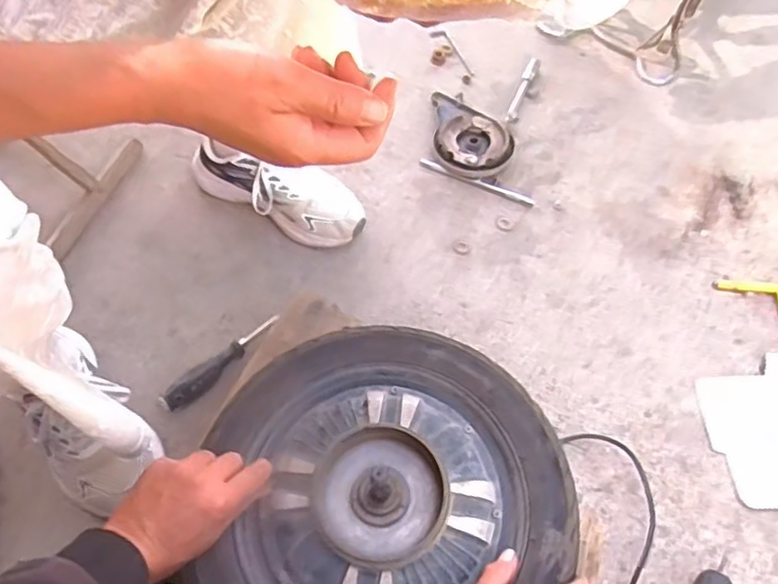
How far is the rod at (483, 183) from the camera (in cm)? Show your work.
Edge pixels: (420, 160), (534, 204)
True size parallel to the image plane ≈ 18.5 cm
Size in pixels = √((534 − 420)² + (204 − 160)²) = 122 px
Focal length ≈ 640 px
Distance = focal length × true size / size in pixels = 640 × 18.5 / 122 = 97.0 cm
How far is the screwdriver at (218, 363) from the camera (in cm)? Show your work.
Edge pixels: (166, 408), (276, 315)
True size parallel to the image plane ≈ 18.0 cm
Size in pixels = √((276 − 166)² + (408 − 315)²) = 144 px
Distance = focal length × true size / size in pixels = 640 × 18.0 / 144 = 80.0 cm
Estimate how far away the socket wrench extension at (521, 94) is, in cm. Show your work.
Edge pixels: (537, 58), (507, 123)
True size parallel to the image plane ≈ 11.8 cm
Size in pixels = √((537 − 507)² + (123 − 58)²) = 72 px
Distance = focal length × true size / size in pixels = 640 × 11.8 / 72 = 104.9 cm
